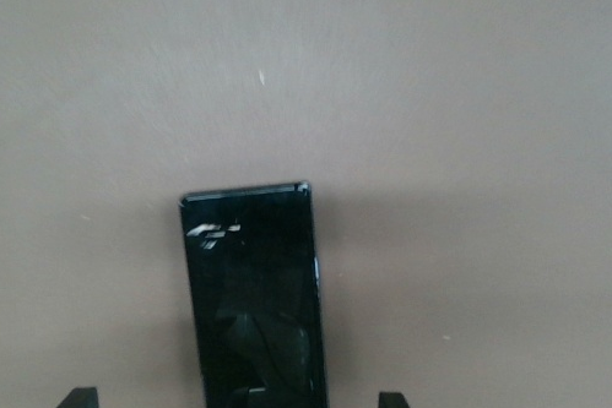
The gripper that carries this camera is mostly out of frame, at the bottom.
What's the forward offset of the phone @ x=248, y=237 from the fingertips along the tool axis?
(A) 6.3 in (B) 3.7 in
B
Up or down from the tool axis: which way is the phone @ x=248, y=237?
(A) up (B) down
A
